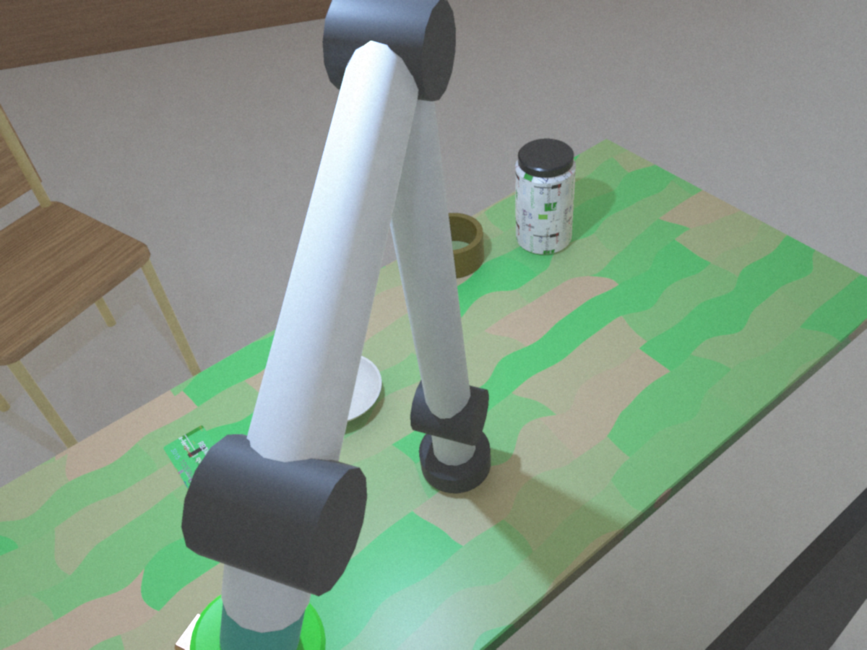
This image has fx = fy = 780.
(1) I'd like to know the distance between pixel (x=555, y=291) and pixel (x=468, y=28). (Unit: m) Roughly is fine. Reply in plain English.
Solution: Measured in 3D, the distance from pixel (x=555, y=291) to pixel (x=468, y=28) is 2.8 m.
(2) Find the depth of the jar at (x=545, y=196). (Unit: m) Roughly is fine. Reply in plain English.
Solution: The image puts the jar at (x=545, y=196) at a depth of 1.1 m.
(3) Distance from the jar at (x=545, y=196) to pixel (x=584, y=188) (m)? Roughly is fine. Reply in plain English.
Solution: Taking depth into account, pixel (x=584, y=188) and the jar at (x=545, y=196) are 0.2 m apart.
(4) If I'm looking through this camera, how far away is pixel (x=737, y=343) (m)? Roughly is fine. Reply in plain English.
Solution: Pixel (x=737, y=343) lies at roughly 1.0 m from the camera.
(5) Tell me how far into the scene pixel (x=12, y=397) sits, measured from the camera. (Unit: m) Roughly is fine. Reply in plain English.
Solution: The depth at pixel (x=12, y=397) is 2.2 m.
